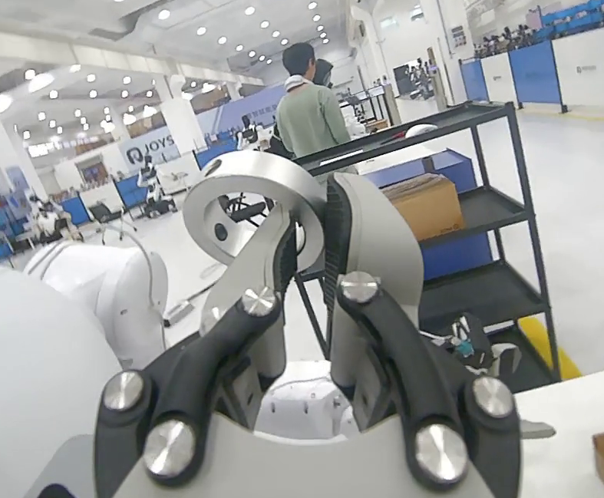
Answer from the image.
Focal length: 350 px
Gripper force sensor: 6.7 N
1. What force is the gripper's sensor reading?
6.7 N
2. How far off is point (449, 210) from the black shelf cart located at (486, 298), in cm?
39.3 cm
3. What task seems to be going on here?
The gripper is holding up a silver metal ring, probably to move it somewhere.
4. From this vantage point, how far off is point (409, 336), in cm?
7.7 cm
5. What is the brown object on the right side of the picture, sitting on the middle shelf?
A cardboard box
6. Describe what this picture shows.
A robot gripper pinches a silver metal ring in a large bright hall, with a black shelf cart, a person facing away and other robotic equipment in the background.
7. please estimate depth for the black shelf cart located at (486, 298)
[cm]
126.2 cm
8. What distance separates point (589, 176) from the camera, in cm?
253.8 cm
